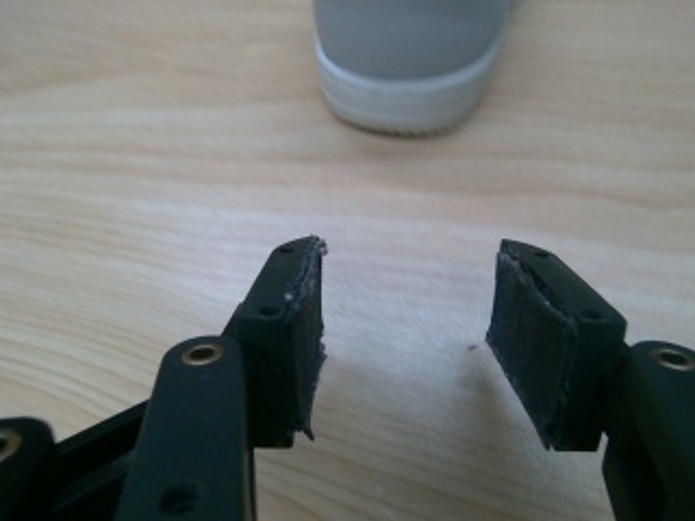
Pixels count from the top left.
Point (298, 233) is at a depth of 14.3 centimetres.
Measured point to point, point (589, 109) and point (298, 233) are 10.8 centimetres apart.
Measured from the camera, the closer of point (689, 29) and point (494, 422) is point (494, 422).
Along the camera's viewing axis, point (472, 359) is 11.8 centimetres out.
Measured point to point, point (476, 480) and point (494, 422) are 1.4 centimetres apart.
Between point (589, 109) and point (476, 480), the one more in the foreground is point (476, 480).
